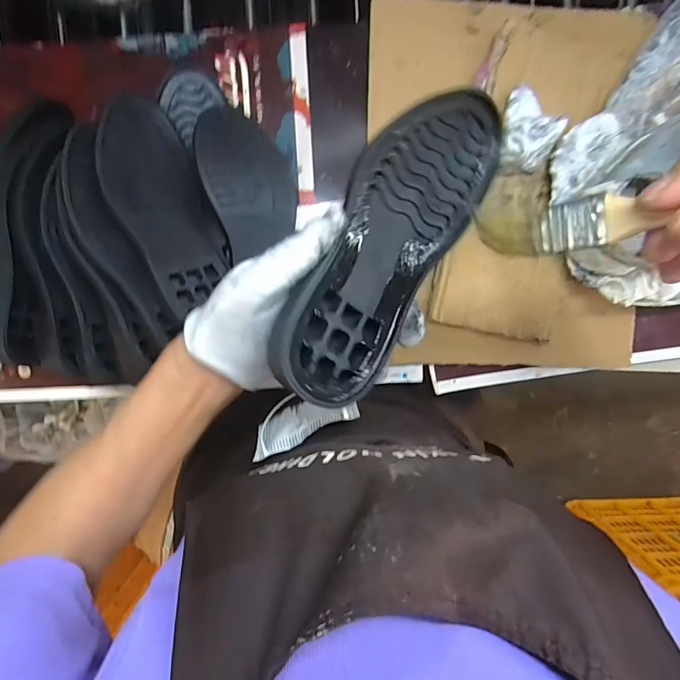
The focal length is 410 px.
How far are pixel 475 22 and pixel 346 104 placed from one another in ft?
0.424

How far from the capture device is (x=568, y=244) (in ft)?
0.590

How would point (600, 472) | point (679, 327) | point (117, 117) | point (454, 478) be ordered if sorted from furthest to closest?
point (600, 472) → point (679, 327) → point (117, 117) → point (454, 478)

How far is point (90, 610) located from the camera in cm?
24.1

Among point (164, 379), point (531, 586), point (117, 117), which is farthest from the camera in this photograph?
point (117, 117)

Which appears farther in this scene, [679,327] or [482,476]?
[679,327]

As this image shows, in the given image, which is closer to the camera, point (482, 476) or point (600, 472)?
point (482, 476)

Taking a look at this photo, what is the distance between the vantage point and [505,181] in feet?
1.178

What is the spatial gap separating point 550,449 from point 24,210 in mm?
1338

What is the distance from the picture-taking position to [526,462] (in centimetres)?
123.1

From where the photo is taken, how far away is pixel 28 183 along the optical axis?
0.312 metres

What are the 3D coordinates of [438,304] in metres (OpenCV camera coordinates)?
(0.089, -0.032, 0.367)

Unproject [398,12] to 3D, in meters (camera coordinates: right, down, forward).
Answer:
(0.051, -0.285, 0.354)

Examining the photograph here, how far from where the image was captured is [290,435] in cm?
33.2

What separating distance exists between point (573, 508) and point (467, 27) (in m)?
1.322

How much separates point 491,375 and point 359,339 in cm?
22.6

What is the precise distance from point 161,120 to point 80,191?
10.0 cm

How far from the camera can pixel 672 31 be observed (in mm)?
336

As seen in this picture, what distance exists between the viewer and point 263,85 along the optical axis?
37.2 centimetres

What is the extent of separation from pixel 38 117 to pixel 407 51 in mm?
308

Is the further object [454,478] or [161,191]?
[161,191]

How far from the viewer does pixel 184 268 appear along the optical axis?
12.55 inches

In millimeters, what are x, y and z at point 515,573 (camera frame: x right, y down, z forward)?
(76, 101, 177)
